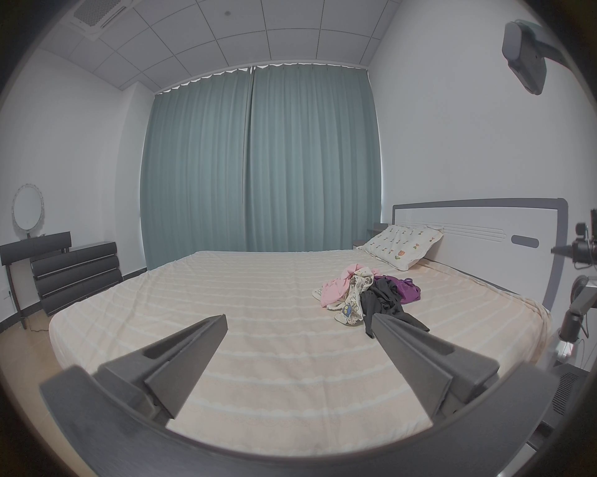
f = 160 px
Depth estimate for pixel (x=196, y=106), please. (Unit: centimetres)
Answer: I'd estimate 160 centimetres.
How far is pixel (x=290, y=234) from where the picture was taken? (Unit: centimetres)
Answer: Estimated at 186 centimetres.
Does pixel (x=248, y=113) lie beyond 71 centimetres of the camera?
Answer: Yep.
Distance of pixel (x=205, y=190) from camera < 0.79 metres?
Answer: Nope.
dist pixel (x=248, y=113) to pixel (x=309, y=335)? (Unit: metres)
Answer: Roughly 2.29 metres.
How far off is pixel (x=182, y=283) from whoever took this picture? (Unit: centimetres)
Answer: I'd say 73 centimetres.
